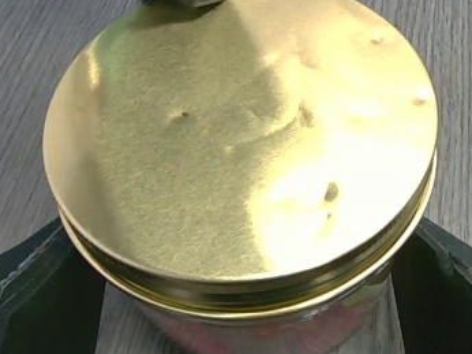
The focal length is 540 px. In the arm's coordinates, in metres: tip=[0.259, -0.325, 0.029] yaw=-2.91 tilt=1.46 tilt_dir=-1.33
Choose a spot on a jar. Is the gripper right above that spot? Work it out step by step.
Jar: at (236, 341)
Spot straight below the gripper: (252, 217)
Error right in the image ≈ -0.002 m
Error up in the image ≈ -0.038 m
Image right, in the arm's axes = (cos(yaw), sin(yaw)) = (cos(-2.91), sin(-2.91)) = (-0.973, -0.230)
Image up, in the arm's axes = (-sin(yaw), cos(yaw)) = (0.230, -0.973)
Move = error right · image right + error up · image up = -0.002 · (-0.973, -0.230) + (-0.038) · (0.230, -0.973) = (-0.007, 0.037) m
New position = tip + move = (0.259, -0.325) + (-0.007, 0.037) = (0.252, -0.288) m
Distance to move = √((-0.007)² + 0.037²) = 0.038 m
Lined up (within 0.02 m)? 0.038 ≥ 0.02, so no
